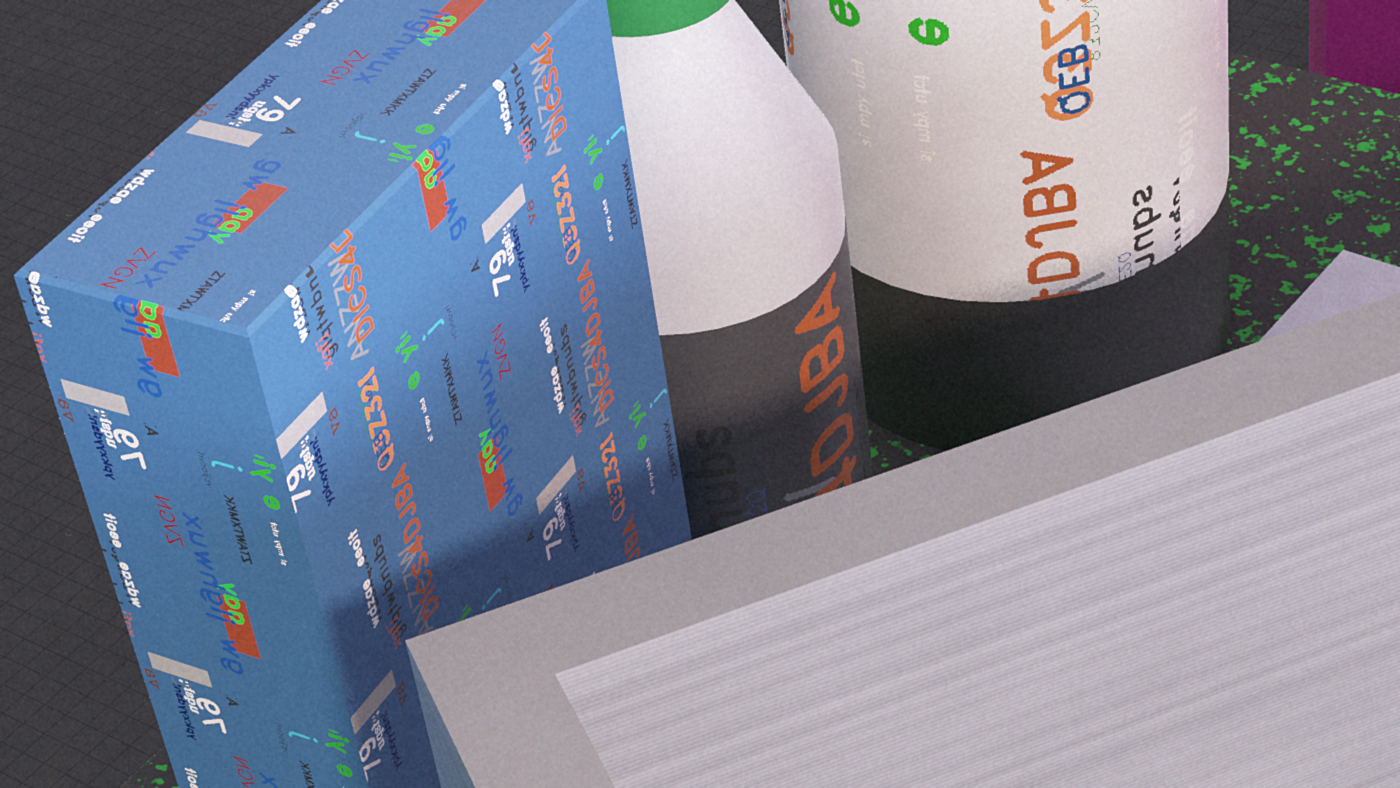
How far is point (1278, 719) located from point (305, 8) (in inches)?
91.82

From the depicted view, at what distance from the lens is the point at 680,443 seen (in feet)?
1.69

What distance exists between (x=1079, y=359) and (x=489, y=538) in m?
0.19

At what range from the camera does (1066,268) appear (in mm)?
581

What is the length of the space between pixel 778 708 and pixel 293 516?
81 mm

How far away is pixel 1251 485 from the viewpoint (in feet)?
1.16

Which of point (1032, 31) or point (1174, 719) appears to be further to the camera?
point (1032, 31)

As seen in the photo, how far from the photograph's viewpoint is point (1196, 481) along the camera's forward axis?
13.71 inches

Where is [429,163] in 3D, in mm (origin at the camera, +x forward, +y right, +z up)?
(399, -36, 31)

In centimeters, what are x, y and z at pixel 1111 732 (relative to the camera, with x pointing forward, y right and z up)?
(36.7, 5.1, -4.2)

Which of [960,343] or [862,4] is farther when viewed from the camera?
[960,343]

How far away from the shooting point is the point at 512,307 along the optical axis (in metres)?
0.43

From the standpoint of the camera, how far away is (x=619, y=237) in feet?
1.48

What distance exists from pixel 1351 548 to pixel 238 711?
0.16 meters

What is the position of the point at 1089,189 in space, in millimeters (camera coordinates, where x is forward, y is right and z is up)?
(571, 75, 39)

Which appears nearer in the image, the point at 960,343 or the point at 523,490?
the point at 523,490

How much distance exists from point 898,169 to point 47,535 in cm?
161.6

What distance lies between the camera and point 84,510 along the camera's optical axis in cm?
212.1

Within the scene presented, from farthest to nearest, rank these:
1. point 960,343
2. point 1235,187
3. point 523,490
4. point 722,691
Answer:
1. point 1235,187
2. point 960,343
3. point 523,490
4. point 722,691

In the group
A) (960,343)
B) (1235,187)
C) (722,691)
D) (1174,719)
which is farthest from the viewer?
(1235,187)

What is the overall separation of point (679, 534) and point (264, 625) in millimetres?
99

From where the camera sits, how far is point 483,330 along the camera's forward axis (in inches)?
16.59

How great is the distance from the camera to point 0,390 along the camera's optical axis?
88.43 inches
